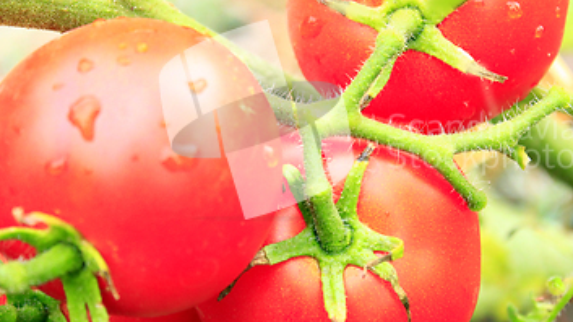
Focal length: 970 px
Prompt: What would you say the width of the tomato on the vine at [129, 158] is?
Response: around 6 centimeters

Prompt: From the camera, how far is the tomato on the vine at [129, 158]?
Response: around 18 centimeters

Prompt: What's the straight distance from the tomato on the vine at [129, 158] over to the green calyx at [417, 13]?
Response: around 7 centimeters

